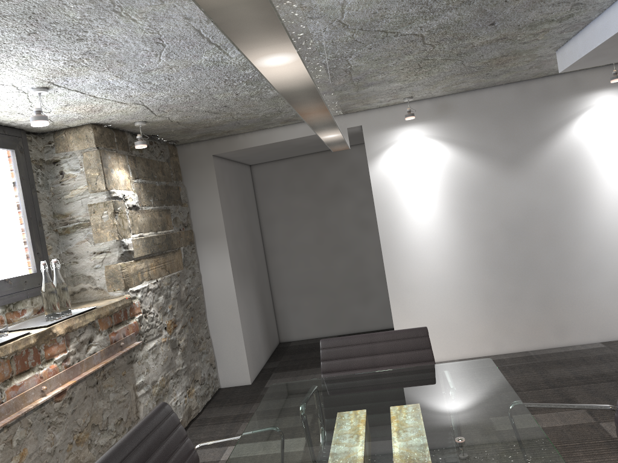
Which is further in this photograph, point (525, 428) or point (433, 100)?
point (433, 100)

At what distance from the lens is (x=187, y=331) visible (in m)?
4.13

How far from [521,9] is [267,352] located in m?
3.96

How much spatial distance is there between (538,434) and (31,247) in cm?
276

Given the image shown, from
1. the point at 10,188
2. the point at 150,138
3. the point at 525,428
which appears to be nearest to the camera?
the point at 525,428

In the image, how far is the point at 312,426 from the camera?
1.75m

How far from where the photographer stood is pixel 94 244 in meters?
3.31

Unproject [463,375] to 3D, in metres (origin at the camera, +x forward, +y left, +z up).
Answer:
(2.00, -0.58, -0.54)

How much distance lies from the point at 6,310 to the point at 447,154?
10.7ft

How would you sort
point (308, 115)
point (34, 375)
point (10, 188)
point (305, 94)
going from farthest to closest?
point (10, 188) > point (34, 375) > point (308, 115) > point (305, 94)

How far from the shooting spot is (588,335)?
427 centimetres

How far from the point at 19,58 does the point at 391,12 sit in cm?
146

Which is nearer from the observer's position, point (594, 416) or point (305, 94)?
point (305, 94)

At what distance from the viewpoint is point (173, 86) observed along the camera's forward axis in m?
2.75

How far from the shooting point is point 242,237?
5149 mm

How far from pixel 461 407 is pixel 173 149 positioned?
3.45 meters

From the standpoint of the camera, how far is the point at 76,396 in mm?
2609

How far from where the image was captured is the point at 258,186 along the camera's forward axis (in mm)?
5930

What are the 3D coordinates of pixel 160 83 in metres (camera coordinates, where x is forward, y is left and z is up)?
(2.65, 0.73, 0.73)

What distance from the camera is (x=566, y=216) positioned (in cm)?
424

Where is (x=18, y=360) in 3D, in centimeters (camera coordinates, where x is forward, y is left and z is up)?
(226, 123, -55)

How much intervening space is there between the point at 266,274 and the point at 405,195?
82.8 inches
